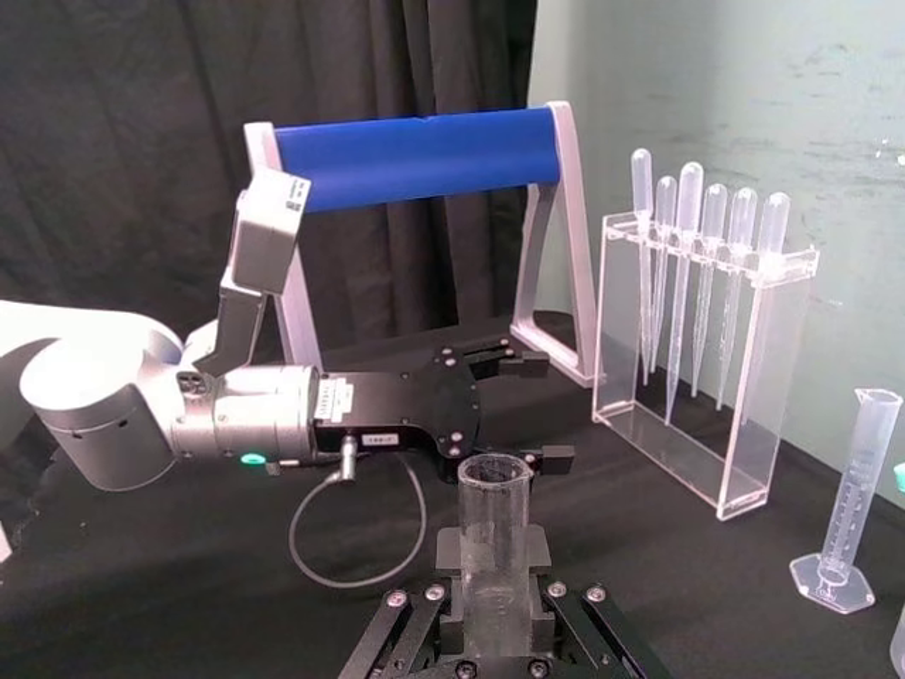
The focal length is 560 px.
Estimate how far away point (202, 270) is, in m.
1.092
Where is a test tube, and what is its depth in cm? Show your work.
Position in the image: (498, 538)
Endpoints: (461, 555), (526, 555)
Span in pixels = 526 - 461 = 65 px
True span: about 1.7 cm
Distance from the camera = focal length * true span / span in pixels = 560 * 1.7 / 65 = 14.6 cm
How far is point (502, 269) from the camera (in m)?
0.890
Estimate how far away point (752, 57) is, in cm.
73.5
